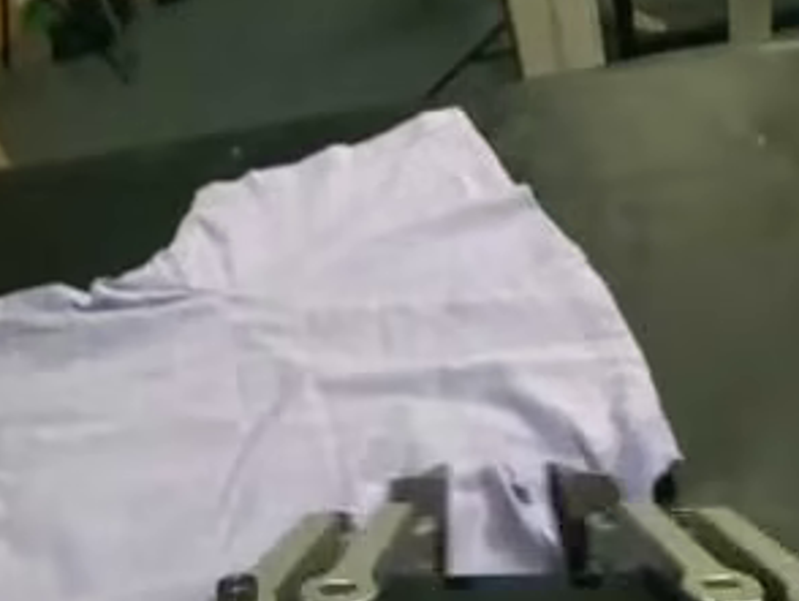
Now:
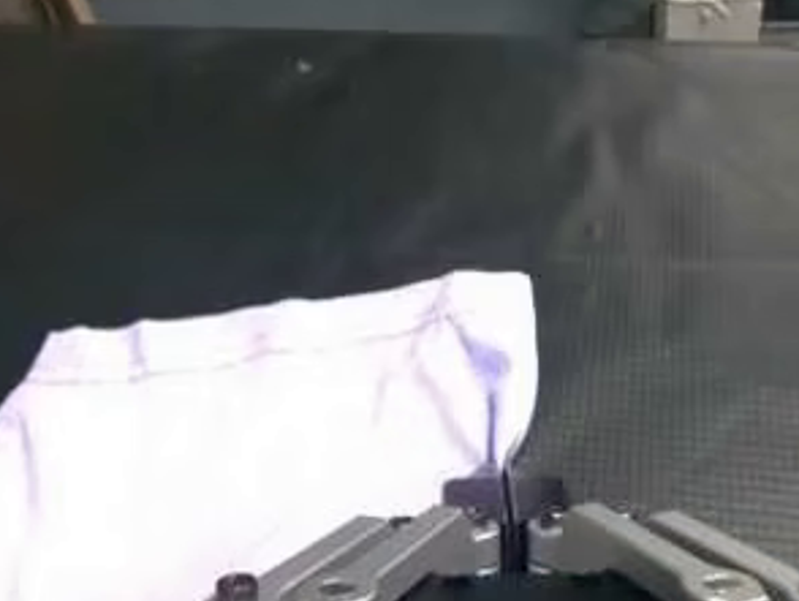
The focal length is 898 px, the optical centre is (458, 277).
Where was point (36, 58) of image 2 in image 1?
[30, 184]
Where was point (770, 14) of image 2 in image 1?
hidden
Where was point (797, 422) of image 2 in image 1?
[593, 265]
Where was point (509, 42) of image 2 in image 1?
[383, 106]
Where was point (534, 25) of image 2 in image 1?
hidden
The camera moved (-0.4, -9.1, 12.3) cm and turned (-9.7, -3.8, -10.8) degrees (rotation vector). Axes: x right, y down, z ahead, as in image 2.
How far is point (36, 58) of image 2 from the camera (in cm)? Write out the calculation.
In image 1: (30, 184)
Lens distortion: small
Corrected for the turn = (30, 184) rotated by (9.7, 3.8, 10.8) degrees = (125, -43)
Shift in y = -43 - 58 = -101 px
Pixels from centre = -43 - 277 = -320 px
Depth = (focal length * move down - pixels from centre * move ahead) / shift = (898 * (-9.1) - (-320) * 12.3) / (-101) = (-8171.8 - (-3936)) / (-101) = -4235.8 / (-101) = 41.9 cm
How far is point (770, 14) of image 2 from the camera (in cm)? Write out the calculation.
In image 1: hidden, so can't triangulate
Depth ≈ 192.0 cm
